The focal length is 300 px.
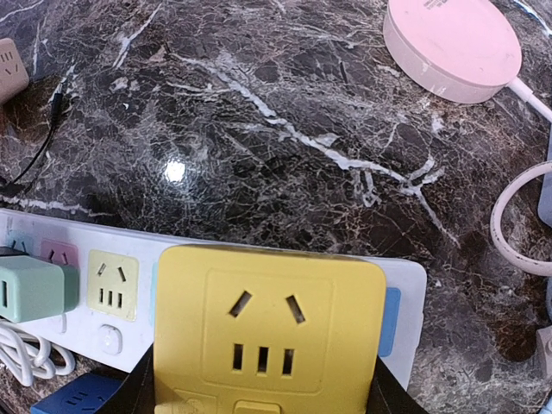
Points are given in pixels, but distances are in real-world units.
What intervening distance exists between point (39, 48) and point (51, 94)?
80mm

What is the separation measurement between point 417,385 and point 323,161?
128 millimetres

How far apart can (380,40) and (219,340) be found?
0.20 metres

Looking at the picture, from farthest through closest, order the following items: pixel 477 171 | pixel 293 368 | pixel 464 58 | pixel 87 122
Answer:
pixel 87 122 > pixel 477 171 > pixel 464 58 > pixel 293 368

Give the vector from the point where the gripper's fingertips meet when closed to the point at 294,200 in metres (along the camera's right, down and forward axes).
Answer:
(0.015, -0.056, 0.073)

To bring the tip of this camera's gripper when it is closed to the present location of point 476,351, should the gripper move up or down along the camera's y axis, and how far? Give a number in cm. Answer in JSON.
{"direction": "down", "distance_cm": 4.1}

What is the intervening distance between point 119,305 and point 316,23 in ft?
0.71

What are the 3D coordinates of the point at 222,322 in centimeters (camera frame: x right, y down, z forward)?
(-1.3, 3.2, 7.9)

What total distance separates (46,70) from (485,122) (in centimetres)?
36.8

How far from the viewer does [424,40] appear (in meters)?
0.14

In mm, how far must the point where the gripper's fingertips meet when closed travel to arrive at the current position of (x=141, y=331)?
74

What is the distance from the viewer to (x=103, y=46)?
0.20 m

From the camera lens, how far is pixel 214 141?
17.5 centimetres

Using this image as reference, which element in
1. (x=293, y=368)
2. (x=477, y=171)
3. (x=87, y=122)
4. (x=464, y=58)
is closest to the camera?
(x=293, y=368)

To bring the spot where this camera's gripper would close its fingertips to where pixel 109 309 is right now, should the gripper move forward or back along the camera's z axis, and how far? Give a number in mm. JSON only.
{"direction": "forward", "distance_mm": 40}

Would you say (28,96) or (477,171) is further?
(28,96)

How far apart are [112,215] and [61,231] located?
1.55 inches

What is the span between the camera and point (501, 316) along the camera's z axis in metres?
0.14

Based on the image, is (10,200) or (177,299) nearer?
(177,299)

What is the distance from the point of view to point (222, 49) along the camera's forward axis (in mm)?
184

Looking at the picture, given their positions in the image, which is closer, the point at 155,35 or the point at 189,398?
the point at 189,398

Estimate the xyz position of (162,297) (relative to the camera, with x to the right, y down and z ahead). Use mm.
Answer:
(-31, 27, 81)

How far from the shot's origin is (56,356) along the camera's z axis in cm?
16.6

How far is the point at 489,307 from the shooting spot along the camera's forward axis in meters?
0.14

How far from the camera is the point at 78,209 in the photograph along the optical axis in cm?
18.0

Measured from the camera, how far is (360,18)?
0.18 metres

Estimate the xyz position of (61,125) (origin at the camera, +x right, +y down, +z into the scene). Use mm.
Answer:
(-166, -66, 192)
